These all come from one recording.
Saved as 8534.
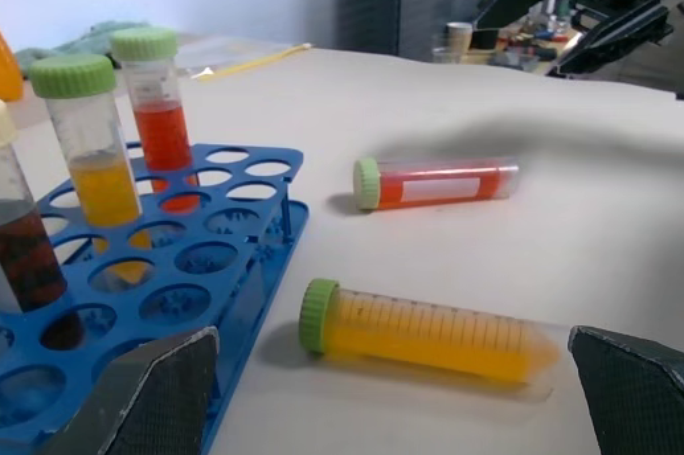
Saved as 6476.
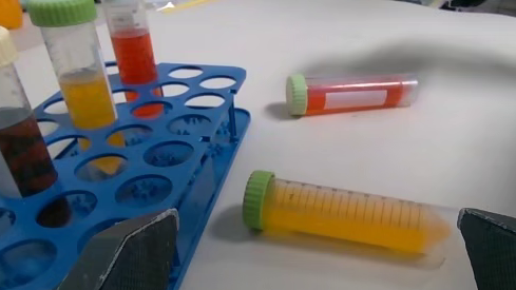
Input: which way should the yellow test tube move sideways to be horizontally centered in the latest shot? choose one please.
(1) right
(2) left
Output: 2
